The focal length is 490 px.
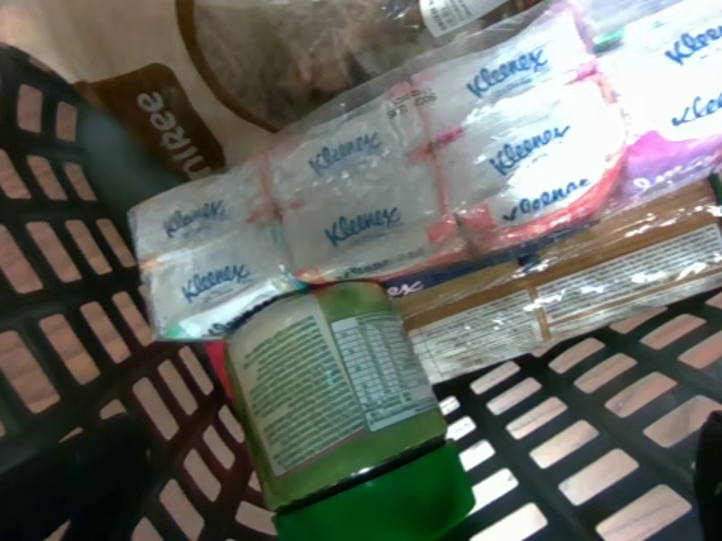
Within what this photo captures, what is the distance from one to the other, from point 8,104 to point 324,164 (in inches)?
5.03

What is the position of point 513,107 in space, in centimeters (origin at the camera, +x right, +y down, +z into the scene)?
(4.5, -4.8, 14.1)

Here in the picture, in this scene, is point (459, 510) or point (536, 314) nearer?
point (459, 510)

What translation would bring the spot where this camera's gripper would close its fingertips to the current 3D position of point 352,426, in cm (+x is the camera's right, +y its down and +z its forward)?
(-0.6, 1.0, 4.3)

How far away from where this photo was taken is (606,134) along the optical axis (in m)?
0.138

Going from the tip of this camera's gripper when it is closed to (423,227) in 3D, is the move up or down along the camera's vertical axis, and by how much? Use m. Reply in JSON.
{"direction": "up", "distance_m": 0.047}

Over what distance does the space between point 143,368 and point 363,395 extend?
0.335 feet

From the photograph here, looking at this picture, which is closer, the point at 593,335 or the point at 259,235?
the point at 259,235

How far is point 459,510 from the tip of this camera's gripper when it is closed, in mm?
65

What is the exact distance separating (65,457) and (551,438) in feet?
0.554

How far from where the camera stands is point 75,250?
0.195 meters

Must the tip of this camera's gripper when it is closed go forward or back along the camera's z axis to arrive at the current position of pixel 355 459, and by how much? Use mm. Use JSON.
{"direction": "forward", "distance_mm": 40}

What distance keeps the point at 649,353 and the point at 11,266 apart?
0.796 ft

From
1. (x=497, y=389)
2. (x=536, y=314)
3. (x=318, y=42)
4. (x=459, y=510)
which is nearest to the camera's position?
(x=459, y=510)

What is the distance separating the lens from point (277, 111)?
7.26 inches

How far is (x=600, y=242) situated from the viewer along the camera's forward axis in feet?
0.635

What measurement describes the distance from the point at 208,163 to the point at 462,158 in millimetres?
108

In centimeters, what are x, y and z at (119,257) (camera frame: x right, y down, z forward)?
(-10.6, -0.6, 21.9)

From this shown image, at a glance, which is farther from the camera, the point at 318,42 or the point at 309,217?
the point at 318,42

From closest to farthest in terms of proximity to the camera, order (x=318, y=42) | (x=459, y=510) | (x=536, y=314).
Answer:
(x=459, y=510), (x=318, y=42), (x=536, y=314)

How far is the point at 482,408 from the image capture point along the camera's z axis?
0.227m

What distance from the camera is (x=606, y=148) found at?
13.9cm

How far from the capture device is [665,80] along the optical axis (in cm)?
13.8

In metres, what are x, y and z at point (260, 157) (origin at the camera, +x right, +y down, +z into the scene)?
(-0.033, -0.037, 0.162)

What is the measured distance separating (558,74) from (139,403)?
18.0cm

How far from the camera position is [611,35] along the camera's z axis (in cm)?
13.9

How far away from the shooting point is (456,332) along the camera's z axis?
0.691 ft
